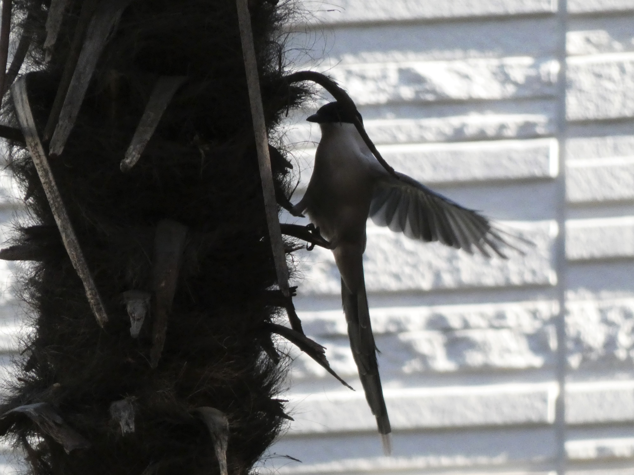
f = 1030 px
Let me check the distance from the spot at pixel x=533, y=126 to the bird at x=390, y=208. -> 0.5 m
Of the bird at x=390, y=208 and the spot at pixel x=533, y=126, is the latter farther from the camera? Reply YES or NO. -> YES
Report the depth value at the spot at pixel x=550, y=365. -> 1.6 m
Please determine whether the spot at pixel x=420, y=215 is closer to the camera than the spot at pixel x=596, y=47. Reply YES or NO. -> YES
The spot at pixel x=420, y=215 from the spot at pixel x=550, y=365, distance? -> 0.6 m
